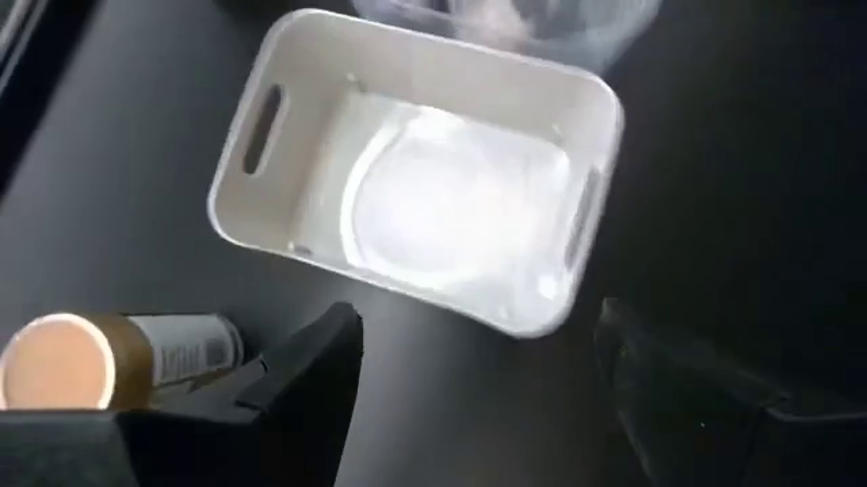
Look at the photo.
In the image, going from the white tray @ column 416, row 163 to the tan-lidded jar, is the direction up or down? down
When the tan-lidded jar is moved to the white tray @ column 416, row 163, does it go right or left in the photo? right
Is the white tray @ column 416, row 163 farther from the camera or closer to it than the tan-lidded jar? farther
